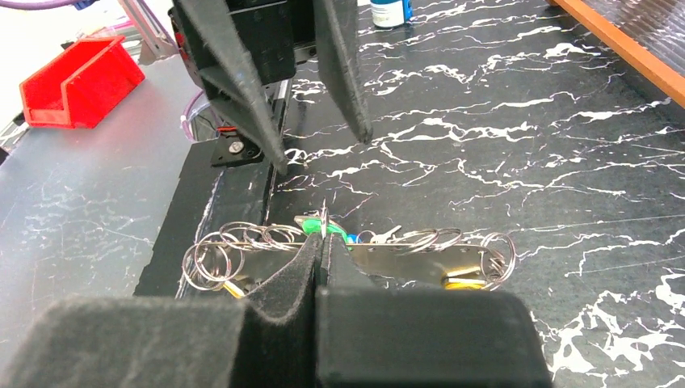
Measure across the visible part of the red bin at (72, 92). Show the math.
True size ≈ 19.5 cm
Edge pixels: (31, 125), (126, 52)
Apparent size = √((126 - 31)² + (125 - 52)²) = 120 px
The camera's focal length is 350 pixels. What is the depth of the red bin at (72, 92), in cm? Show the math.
Distance = focal length · true size / apparent size = 350 · 19.5 / 120 = 56.9 cm
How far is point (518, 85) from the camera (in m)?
0.405
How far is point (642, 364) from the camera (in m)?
0.218
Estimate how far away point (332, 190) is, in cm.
36.9
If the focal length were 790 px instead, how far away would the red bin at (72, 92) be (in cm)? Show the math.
Distance = focal length · true size / apparent size = 790 · 19.5 / 120 = 128.4 cm
